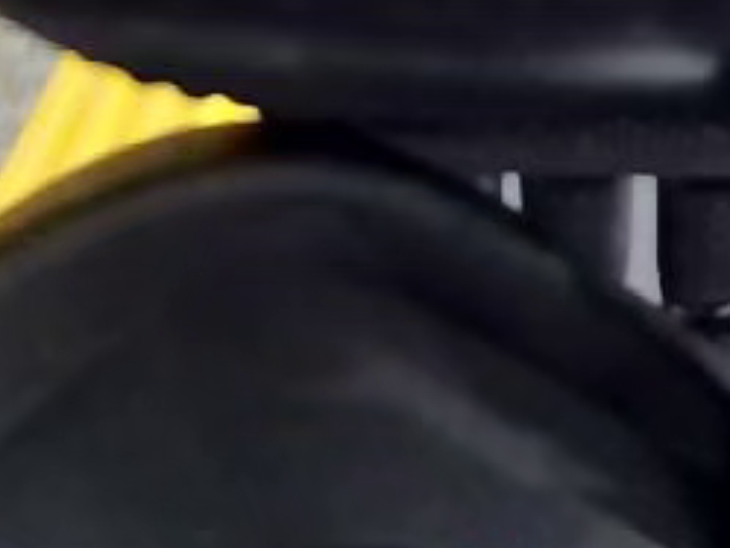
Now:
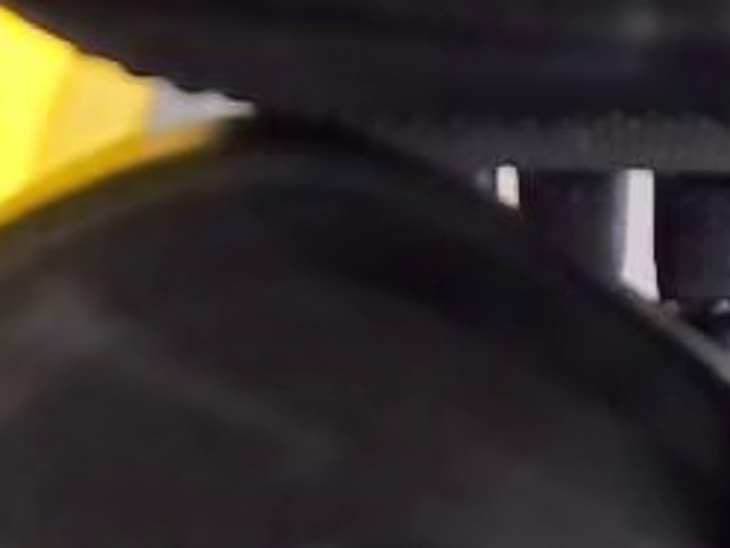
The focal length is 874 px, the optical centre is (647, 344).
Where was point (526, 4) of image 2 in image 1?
on the gripper
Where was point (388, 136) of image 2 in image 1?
on the gripper
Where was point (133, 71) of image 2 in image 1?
on the gripper
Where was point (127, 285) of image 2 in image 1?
on the gripper
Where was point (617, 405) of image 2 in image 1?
moved
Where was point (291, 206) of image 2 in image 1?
on the gripper
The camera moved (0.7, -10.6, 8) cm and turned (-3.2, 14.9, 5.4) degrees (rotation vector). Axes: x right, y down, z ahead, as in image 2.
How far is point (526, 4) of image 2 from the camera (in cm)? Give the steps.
In image 1: it moves with the camera, so can't triangulate
Estimated depth ≈ 4.8 cm
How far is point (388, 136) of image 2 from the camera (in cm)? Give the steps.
In image 1: it moves with the camera, so can't triangulate
Estimated depth ≈ 6.7 cm
